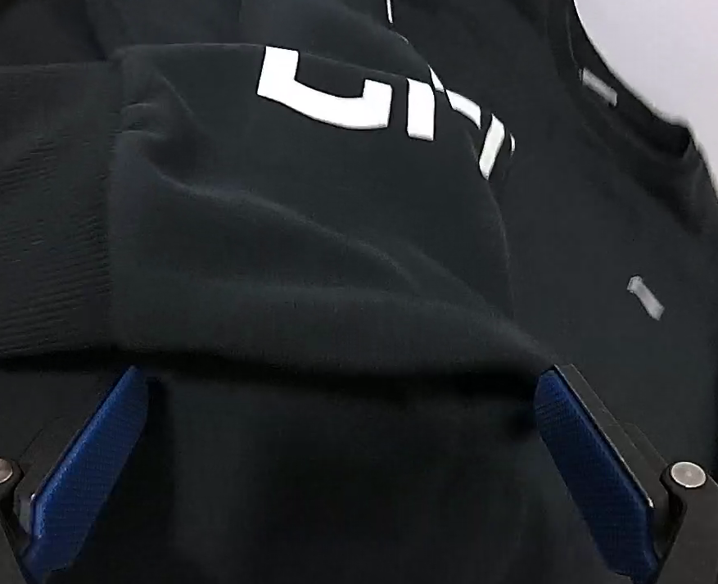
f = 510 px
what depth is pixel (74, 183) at ~10.9 cm
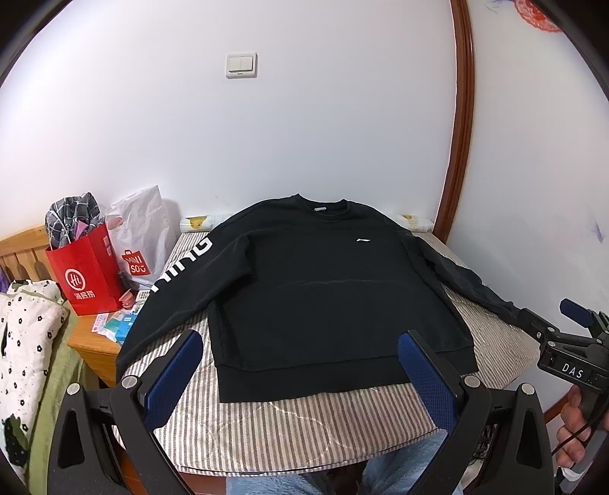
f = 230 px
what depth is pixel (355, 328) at ~38.7 cm
